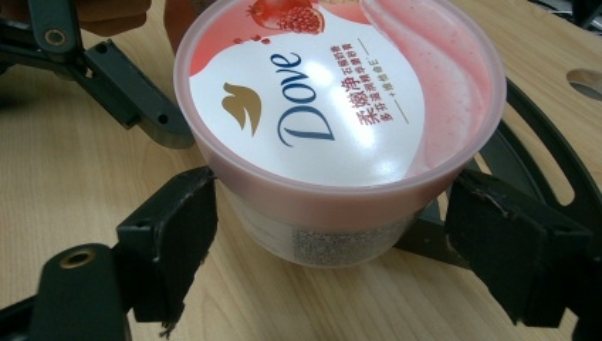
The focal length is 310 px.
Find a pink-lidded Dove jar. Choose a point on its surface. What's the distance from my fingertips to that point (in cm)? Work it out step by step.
Where the fingertips would meet: pixel (324, 188), depth: about 11.2 cm
Pink-lidded Dove jar: pixel (341, 94), depth: about 7.6 cm
Ahead = object depth - fingertip depth = 7.6 - 11.2 = -3.6 cm
Right of the fingertips: about 0.1 cm
Down from the fingertips: about -2.5 cm
Straight-line distance = sqrt(ahead^2 + right^2 + down^2) = sqrt((-3.6)^2 + 0.1^2 + (-2.5)^2) = 4.4 cm
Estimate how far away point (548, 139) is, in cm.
20.5
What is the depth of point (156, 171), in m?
0.22
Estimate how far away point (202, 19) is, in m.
0.09
